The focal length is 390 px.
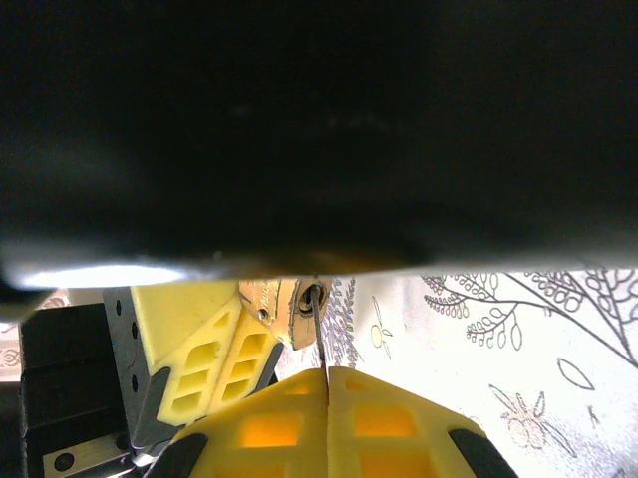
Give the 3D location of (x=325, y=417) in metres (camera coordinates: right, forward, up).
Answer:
(0.001, 0.067, -0.031)

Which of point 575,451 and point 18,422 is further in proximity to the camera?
point 18,422

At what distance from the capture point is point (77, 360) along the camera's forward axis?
14.9cm

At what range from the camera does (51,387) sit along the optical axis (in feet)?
0.47

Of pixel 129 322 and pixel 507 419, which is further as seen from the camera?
pixel 129 322

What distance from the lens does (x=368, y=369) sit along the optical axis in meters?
0.14

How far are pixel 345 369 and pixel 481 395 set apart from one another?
30 mm

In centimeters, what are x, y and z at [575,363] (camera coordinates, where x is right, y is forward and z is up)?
(4.1, 6.2, -2.0)

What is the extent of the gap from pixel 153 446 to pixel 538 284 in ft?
0.44

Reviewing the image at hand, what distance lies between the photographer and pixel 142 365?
4.64 inches

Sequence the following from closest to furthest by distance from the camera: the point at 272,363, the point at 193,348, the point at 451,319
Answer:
1. the point at 451,319
2. the point at 193,348
3. the point at 272,363

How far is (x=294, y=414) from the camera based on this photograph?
70 mm

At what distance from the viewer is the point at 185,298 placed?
0.396 ft

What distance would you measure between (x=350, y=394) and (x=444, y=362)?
0.108ft

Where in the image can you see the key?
(319, 341)

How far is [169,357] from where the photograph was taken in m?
0.12

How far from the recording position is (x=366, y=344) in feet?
0.47

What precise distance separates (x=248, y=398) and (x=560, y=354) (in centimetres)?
5.6
